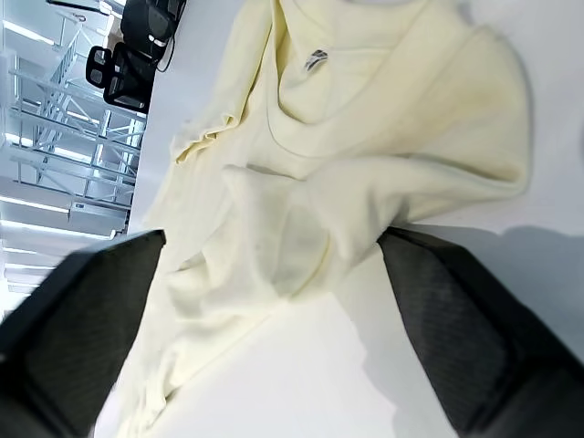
The segment joining the cloth at (364, 136) and the spot at (516, 191) has a length of 4.7 cm.
The segment joining the spot at (484, 221) and the spot at (33, 401) has a length of 11.1 cm.
The segment joining the spot at (326, 314) and the spot at (391, 89) has a length of 8.3 cm.
The segment joining the spot at (398, 229) and the spot at (224, 119) has a length of 17.9 cm.
The spot at (516, 191) sits 7.5 cm from the camera.
Between the spot at (391, 89) and the spot at (326, 314), the one that comes first in depth is the spot at (391, 89).
Seen from the camera, the cloth at (364, 136) lies at a depth of 9.5 cm.
